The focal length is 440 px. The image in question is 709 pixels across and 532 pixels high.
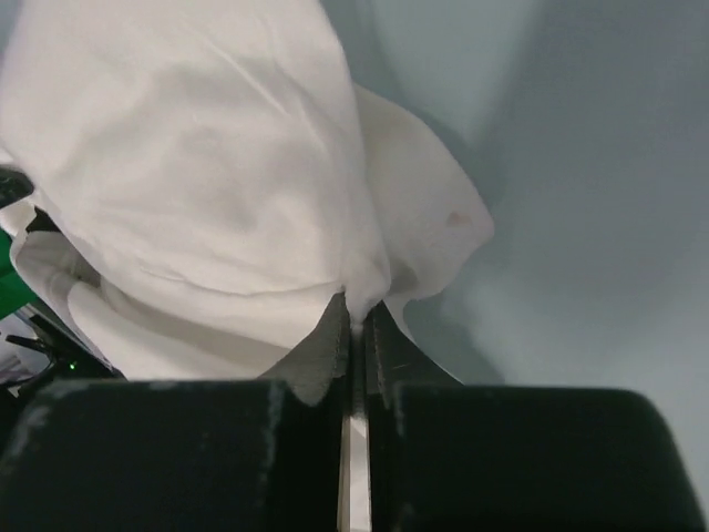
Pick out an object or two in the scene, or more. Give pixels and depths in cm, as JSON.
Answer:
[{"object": "white shirt", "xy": [189, 166], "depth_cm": 19.0}]

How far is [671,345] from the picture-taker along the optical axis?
0.133m

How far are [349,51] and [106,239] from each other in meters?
0.167

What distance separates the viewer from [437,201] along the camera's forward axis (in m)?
0.150

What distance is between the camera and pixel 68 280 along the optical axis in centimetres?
26.9

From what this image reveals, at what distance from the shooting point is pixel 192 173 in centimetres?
19.1

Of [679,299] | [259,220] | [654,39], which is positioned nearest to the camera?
[654,39]

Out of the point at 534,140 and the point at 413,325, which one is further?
the point at 413,325

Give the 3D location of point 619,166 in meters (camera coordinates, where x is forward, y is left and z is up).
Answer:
(0.119, -0.076, 0.029)

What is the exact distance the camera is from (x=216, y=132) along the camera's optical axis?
0.575ft

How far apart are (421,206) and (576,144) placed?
52 millimetres

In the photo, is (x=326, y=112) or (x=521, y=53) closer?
(x=521, y=53)

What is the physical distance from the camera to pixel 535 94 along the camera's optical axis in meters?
0.121

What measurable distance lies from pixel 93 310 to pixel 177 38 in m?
0.161

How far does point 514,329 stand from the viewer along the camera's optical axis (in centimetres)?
16.0

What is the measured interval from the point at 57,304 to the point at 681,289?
0.307m

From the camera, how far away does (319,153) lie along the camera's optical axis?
6.25 inches

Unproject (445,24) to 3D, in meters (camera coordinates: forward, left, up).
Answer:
(0.124, -0.029, 0.071)
